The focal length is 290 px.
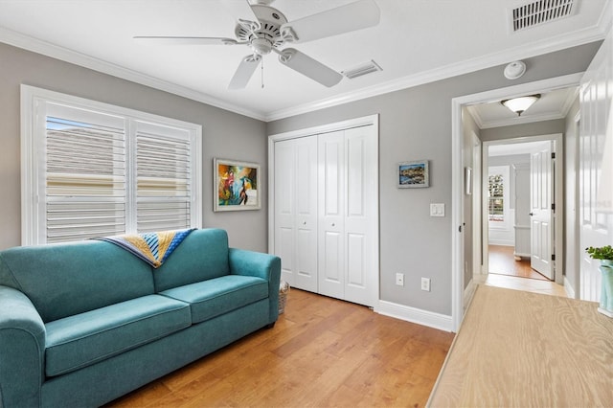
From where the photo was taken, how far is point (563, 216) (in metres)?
4.05

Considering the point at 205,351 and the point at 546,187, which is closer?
the point at 205,351

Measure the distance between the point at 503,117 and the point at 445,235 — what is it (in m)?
2.58

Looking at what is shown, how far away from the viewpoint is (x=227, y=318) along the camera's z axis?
7.86ft

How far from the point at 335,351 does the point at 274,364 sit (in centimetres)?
52

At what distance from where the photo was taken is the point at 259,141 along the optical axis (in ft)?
13.6

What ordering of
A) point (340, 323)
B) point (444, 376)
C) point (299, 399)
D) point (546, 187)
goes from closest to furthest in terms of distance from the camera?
1. point (444, 376)
2. point (299, 399)
3. point (340, 323)
4. point (546, 187)

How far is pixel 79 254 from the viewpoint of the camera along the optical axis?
7.07 ft

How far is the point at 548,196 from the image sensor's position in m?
4.27

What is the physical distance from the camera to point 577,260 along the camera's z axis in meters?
3.17

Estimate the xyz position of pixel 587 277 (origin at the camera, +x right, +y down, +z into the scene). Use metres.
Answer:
(1.99, 0.52, 2.06)

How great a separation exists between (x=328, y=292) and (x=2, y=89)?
3.55m

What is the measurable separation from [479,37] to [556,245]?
3477 mm

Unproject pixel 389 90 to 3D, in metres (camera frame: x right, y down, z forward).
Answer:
(0.88, -1.20, 3.09)

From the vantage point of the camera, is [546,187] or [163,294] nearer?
[163,294]

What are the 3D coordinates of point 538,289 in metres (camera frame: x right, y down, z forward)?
(3.13, 1.16, 3.94)

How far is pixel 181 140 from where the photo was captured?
3.23 m

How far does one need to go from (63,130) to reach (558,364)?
332 cm

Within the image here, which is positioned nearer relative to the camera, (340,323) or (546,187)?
(340,323)

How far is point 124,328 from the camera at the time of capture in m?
1.79

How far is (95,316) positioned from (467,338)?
214 cm

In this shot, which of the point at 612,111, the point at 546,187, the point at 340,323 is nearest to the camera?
the point at 612,111

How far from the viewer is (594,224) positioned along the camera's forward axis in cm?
192
